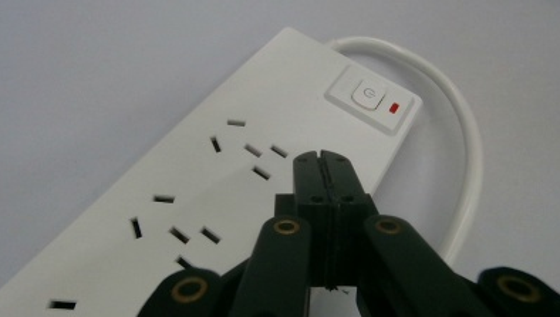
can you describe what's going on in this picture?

a white power strip lies at an angle on a plain, pale grey surface, with its cable curving around one end. a dark gripper with its fingers closed reaches in from the bottom of the view, over part of the strip.

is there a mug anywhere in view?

no, there isn't one

Identify the one closer to the camera: the switch at <370, 97> or the power strip at <221, 174>.

the power strip

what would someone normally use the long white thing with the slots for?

plugging in several electrical devices

Check which of the spot at <546, 134> and the spot at <262, 64> is farther from the camera.

the spot at <546, 134>

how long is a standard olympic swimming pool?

an olympic swimming pool is 50 metres long.

Find the distance between the spot at <432, 125> and the camera.

176 mm

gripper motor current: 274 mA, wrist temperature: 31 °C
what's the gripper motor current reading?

274 mA

